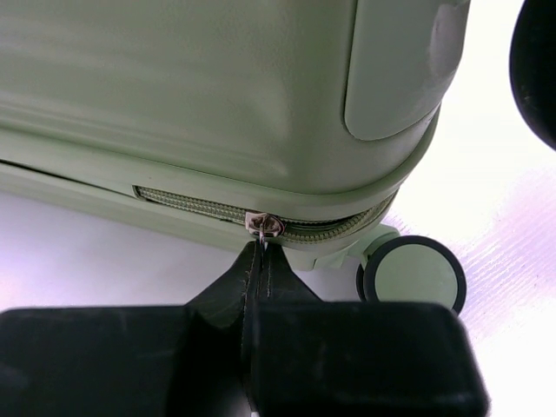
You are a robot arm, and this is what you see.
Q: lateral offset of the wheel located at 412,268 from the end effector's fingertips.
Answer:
8.4 cm to the right.
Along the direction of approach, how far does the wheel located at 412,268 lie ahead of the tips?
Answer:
2.0 cm.
